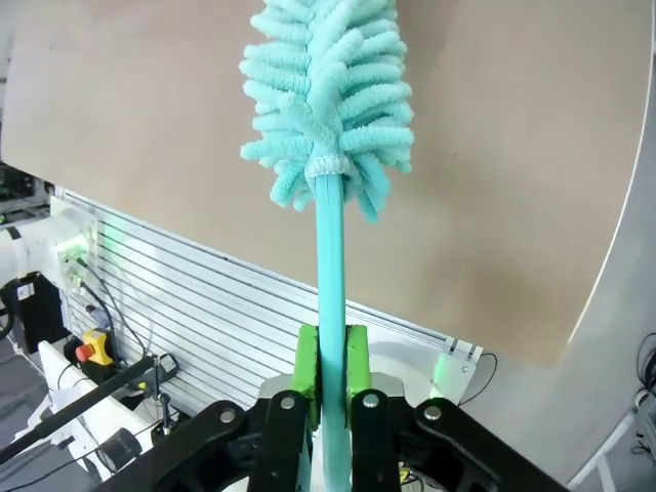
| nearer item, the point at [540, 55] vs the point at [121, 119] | point at [540, 55] |
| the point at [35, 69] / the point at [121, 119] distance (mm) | 377 |
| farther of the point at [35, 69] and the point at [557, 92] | point at [35, 69] |
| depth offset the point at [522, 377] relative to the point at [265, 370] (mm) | 560 |
